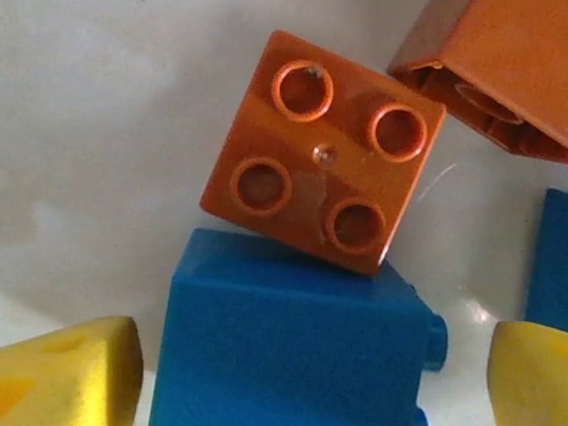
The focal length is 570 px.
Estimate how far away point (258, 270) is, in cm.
8.4
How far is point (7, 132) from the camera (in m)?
0.105
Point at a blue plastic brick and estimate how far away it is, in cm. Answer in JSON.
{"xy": [296, 356], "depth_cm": 7.6}
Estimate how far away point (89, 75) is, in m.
0.106
